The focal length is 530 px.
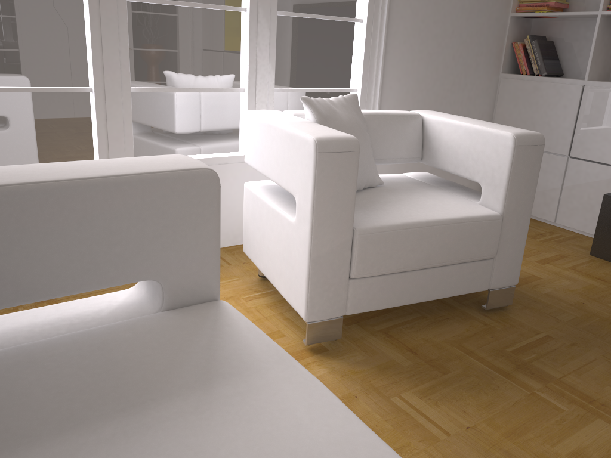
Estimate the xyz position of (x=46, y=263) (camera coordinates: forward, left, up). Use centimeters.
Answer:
(109, 53, -9)

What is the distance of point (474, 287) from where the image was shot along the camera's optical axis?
2.34 metres

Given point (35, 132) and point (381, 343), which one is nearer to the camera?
point (381, 343)

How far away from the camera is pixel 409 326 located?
230 centimetres

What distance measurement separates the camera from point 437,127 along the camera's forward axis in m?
2.62

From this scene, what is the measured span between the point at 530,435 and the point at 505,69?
3077 millimetres

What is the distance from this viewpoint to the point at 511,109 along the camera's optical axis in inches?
156

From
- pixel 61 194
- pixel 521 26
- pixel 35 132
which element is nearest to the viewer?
pixel 61 194

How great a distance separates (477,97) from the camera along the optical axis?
13.0 feet

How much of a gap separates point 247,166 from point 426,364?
1.52 metres

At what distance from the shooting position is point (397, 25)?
3.32m

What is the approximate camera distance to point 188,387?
38.1 inches

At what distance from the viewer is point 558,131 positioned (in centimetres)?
368

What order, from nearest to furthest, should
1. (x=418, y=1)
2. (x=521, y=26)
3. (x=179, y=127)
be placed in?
(x=179, y=127)
(x=418, y=1)
(x=521, y=26)

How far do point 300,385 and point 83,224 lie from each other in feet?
1.83

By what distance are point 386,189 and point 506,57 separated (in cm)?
215

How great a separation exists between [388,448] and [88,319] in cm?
75

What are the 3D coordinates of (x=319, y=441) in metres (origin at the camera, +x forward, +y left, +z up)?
(0.86, -0.02, -0.36)

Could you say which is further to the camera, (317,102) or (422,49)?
(422,49)

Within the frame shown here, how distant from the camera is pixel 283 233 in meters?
2.14

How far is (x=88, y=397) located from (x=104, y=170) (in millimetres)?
470

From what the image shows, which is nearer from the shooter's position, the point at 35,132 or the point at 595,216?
the point at 35,132

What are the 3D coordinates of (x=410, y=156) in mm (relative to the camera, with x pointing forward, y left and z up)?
(2708, -539, 314)
